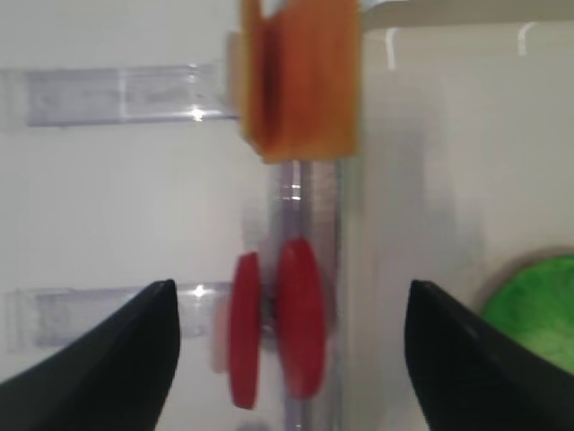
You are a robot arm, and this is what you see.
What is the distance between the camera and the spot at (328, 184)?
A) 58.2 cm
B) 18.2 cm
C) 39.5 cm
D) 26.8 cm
D

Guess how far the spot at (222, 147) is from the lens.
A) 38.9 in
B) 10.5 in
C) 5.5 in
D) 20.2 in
B

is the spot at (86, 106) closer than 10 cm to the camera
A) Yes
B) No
B

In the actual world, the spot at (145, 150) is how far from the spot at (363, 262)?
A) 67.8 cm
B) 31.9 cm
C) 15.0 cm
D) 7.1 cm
C

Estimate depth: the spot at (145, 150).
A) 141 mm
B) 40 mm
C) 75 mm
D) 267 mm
D

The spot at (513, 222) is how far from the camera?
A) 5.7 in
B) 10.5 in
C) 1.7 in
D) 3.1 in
B

